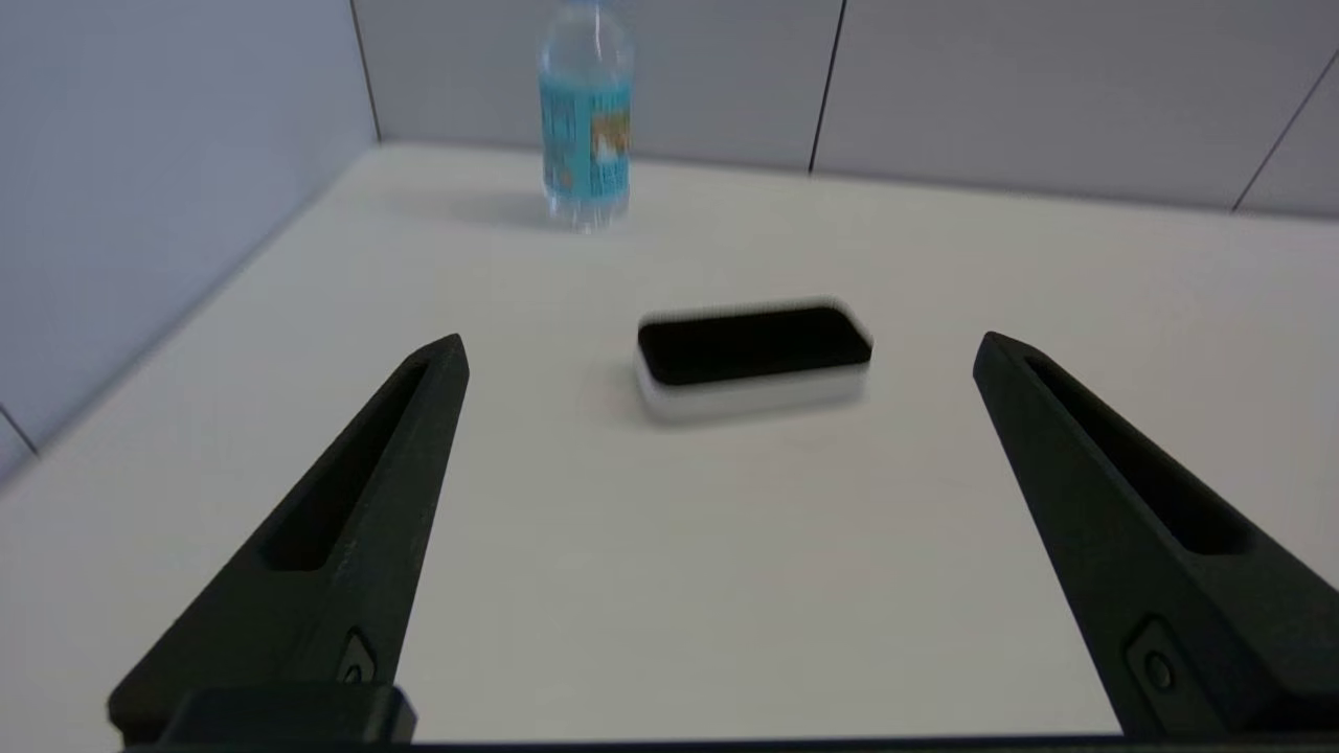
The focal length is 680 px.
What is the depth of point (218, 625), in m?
0.065
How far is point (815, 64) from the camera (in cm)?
57.0
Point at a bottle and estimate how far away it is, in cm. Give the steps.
Location: (588, 43)
Endpoints: (541, 116), (629, 116)
Size in pixels = 629 - 541 = 88 px
Physical size: about 6.1 cm
Depth = focal length * physical size / size in pixels = 680 * 6.1 / 88 = 47.1 cm
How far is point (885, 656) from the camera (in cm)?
27.0
